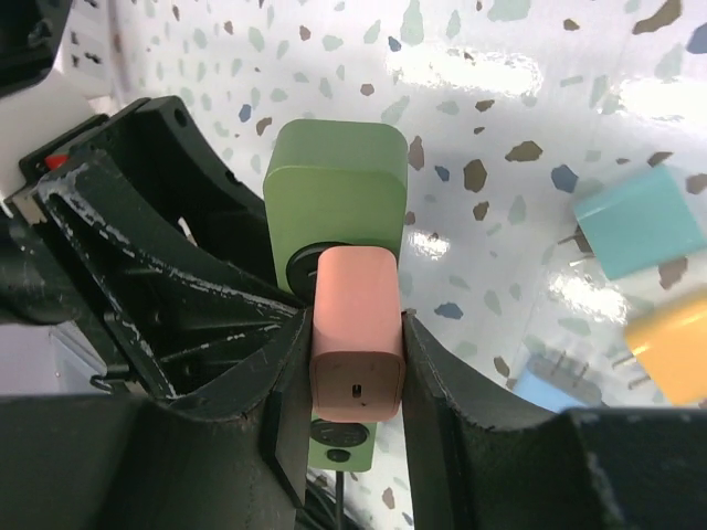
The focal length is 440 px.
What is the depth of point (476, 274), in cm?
27.1
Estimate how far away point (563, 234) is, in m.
0.238
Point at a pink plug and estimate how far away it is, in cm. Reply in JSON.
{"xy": [356, 331], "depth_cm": 12.3}
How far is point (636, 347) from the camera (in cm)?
20.7
